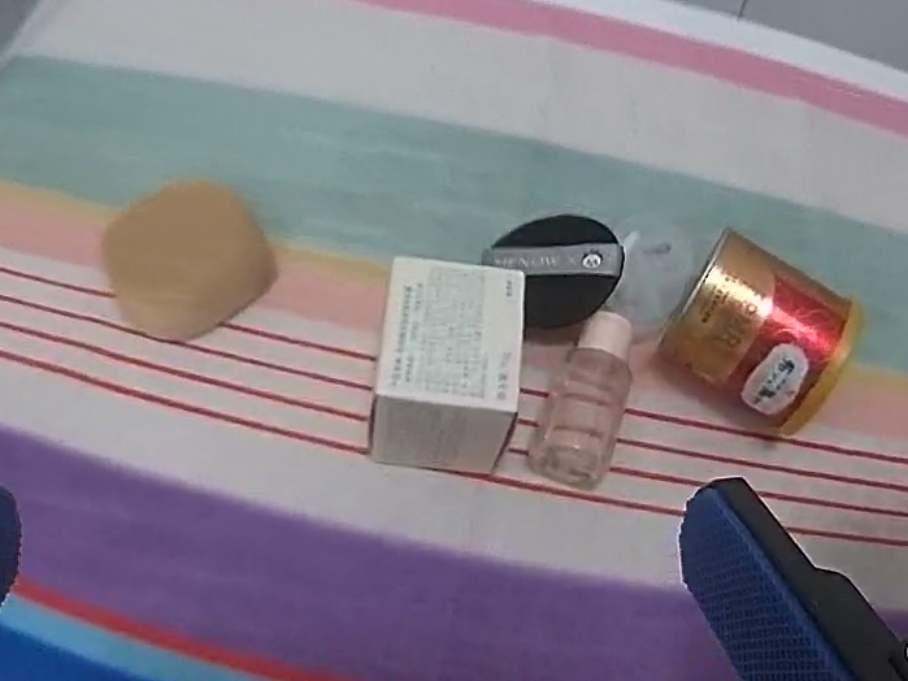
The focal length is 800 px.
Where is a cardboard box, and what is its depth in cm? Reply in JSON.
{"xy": [444, 408], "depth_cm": 22.7}
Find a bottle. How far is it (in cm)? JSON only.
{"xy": [589, 397], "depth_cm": 26.0}
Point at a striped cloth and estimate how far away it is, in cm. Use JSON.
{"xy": [272, 642], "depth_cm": 22.8}
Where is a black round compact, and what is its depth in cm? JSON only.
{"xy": [567, 255], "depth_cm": 28.8}
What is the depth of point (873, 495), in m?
0.255
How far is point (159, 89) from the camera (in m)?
0.375
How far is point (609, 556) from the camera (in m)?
0.246
